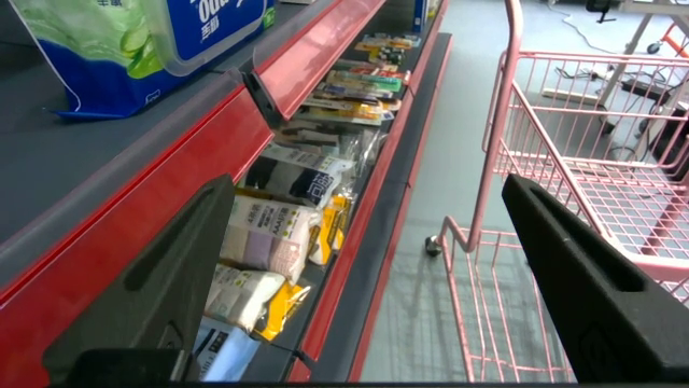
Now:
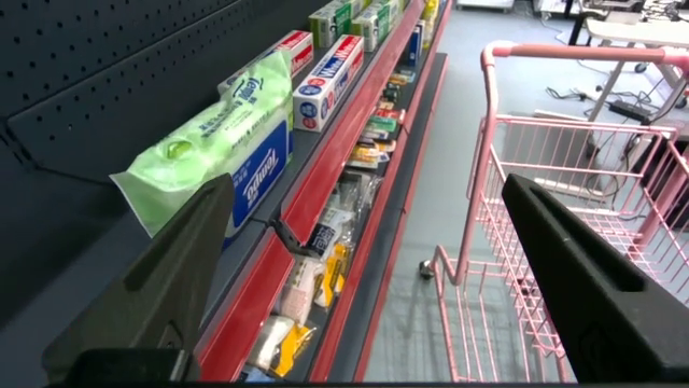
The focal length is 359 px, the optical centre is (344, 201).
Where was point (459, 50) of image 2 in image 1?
[463, 31]
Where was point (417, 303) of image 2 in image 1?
[423, 281]
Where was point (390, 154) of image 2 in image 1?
[394, 113]
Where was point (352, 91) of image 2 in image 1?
out of view
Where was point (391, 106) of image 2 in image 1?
[395, 68]
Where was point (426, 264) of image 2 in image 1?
[433, 239]
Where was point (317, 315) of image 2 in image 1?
[312, 273]
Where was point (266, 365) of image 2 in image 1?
[250, 326]
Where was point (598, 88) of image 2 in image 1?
[609, 68]
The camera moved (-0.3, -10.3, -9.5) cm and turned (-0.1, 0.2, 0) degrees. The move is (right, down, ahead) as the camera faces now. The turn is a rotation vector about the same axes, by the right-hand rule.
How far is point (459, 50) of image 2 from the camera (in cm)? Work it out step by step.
Match in image 1: (463, 31)
Lens distortion: small
Without the rotation = (463, 31) rotated by (0.1, -0.2, 0) degrees = (462, 30)
Shift in y = 30 - 50 = -20 px
Pixels from centre = 30 - 201 = -171 px
Depth = (focal length × move down - pixels from centre × move ahead) / shift = (359 × (-10.3) - (-171) × (-9.5)) / (-20) = (-3697.7 - 1624.5) / (-20) = -5322.2 / (-20) = 266.1 cm
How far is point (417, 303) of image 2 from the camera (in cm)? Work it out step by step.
Match in image 1: (423, 281)
Lens distortion: small
Without the rotation = (423, 281) rotated by (0.1, -0.2, 0) degrees = (422, 280)
Shift in y = 280 - 303 = -23 px
Pixels from centre = 280 - 201 = 79 px
Depth = (focal length × move down - pixels from centre × move ahead) / shift = (359 × (-10.3) - 79 × (-9.5)) / (-23) = (-3697.7 - (-750.5)) / (-23) = -2947.2 / (-23) = 128.1 cm
